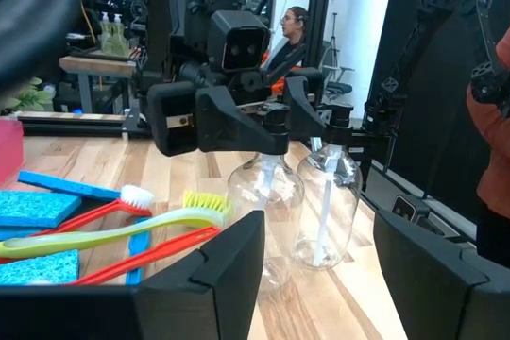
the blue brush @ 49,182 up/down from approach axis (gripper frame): 92mm down
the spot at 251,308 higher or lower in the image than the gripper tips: lower
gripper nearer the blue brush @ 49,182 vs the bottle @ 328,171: the bottle
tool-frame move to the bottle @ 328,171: 24mm to the right, 51mm down, 202mm forward
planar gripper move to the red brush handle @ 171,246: 145mm to the left, 135mm down
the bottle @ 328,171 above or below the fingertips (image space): above
